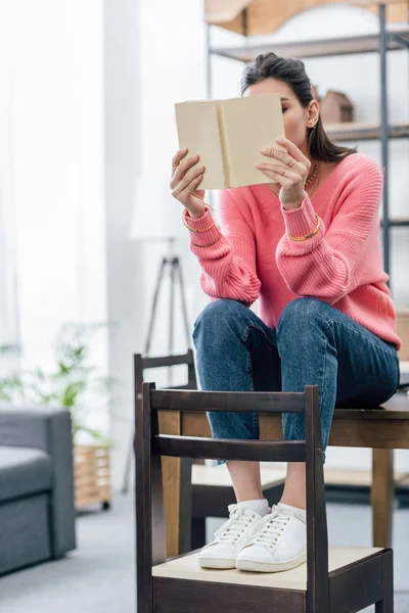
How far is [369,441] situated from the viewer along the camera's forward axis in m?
1.83

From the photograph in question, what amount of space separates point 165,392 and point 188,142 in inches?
19.4

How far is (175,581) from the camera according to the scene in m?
1.70

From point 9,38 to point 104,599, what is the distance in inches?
107

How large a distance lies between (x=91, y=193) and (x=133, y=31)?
0.83 meters

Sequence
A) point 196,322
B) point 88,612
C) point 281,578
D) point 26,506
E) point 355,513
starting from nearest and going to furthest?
point 281,578, point 196,322, point 88,612, point 26,506, point 355,513

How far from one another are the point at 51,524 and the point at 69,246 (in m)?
1.65

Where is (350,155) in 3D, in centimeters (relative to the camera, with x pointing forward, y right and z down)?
(216, 31, -32)

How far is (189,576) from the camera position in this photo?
170cm

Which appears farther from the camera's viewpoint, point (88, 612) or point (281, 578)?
point (88, 612)

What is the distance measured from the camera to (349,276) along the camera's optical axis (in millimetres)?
1937

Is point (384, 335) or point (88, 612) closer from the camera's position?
point (384, 335)

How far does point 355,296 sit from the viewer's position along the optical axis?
210cm

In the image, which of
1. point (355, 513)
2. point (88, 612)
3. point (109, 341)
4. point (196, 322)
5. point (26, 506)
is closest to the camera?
point (196, 322)

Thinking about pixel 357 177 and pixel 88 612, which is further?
pixel 88 612

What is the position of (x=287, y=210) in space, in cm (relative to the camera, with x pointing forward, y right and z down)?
(186, 15, -18)

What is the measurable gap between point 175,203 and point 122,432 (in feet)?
3.79

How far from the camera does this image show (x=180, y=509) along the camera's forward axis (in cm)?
244

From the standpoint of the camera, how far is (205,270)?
6.85ft

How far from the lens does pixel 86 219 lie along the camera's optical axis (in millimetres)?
4738

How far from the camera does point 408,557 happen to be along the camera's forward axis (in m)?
3.36

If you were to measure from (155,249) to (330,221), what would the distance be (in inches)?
111

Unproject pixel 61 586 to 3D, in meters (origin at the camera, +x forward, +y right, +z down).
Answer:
(3.06, -0.43, 0.86)
